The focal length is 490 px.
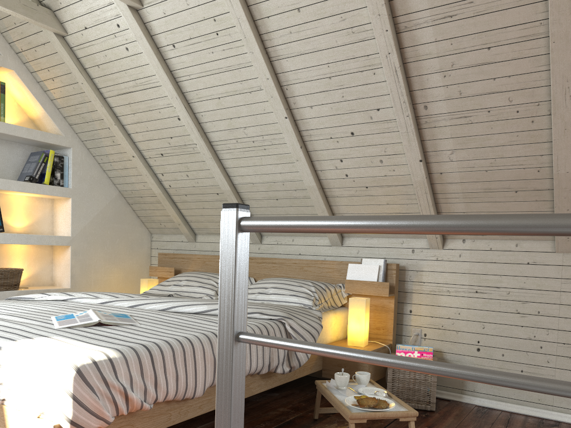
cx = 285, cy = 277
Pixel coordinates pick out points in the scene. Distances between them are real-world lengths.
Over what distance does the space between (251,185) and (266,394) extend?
1.23 meters

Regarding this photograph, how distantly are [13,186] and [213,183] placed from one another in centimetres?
120

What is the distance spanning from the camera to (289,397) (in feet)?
8.28

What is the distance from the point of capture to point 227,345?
0.74 metres

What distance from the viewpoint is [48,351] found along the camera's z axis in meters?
1.39

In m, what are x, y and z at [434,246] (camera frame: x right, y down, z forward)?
(0.80, -0.17, 2.63)

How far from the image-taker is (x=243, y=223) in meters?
0.72

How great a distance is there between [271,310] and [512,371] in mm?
1266

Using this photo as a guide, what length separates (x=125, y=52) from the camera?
256 cm

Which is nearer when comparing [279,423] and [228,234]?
[228,234]

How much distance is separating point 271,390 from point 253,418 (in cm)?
46

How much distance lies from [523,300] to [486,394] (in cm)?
52

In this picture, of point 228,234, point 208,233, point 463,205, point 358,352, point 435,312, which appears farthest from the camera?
point 208,233

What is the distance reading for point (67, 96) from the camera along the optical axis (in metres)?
3.03

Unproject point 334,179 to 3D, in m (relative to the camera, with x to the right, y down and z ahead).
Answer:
(0.26, -0.53, 2.62)

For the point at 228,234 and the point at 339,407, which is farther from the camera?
the point at 339,407

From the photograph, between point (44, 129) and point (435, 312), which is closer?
point (435, 312)

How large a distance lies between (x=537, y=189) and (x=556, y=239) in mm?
274

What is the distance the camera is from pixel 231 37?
223 cm

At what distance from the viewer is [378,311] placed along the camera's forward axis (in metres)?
2.72

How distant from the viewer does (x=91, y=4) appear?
2.42 meters

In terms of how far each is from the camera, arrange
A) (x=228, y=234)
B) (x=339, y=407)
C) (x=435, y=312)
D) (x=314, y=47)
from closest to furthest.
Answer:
(x=228, y=234) → (x=339, y=407) → (x=314, y=47) → (x=435, y=312)

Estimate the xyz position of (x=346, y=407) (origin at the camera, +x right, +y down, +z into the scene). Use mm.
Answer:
(224, 480, 1817)
